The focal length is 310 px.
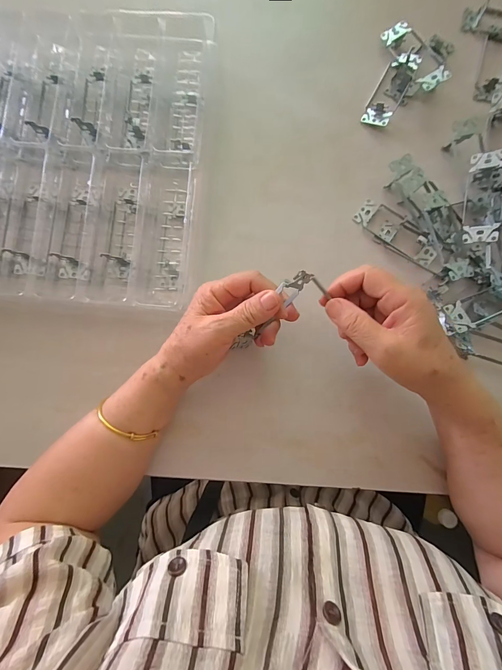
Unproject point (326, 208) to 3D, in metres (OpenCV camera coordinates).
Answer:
(0.092, -0.154, 0.385)

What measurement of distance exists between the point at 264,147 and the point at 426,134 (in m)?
0.21

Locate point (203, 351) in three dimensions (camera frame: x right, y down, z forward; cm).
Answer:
(-4.3, 1.4, 28.1)

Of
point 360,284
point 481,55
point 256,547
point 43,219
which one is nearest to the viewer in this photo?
point 256,547

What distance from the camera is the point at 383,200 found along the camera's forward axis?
384 millimetres

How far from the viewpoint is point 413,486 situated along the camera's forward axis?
0.36m

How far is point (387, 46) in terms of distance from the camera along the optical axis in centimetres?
39.5

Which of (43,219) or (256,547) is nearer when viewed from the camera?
(256,547)

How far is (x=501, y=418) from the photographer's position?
0.897 ft

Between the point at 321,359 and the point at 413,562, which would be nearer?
the point at 413,562

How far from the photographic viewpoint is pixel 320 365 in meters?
0.37

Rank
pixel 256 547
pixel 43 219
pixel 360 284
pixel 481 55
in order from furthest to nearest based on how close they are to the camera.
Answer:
1. pixel 481 55
2. pixel 43 219
3. pixel 360 284
4. pixel 256 547

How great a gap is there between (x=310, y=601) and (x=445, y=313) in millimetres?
299

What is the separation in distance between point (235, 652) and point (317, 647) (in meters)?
0.05

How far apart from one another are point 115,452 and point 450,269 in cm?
40.3

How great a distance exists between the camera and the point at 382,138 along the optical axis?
392 mm

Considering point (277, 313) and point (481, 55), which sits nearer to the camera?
point (277, 313)

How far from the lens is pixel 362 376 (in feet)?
1.19

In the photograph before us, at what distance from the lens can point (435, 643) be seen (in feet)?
0.64

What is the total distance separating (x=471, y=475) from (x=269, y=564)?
0.21 metres

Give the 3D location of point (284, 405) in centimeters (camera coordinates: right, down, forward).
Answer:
(3.8, 8.2, 36.5)

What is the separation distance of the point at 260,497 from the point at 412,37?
23.79 inches

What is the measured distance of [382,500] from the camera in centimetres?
43.9
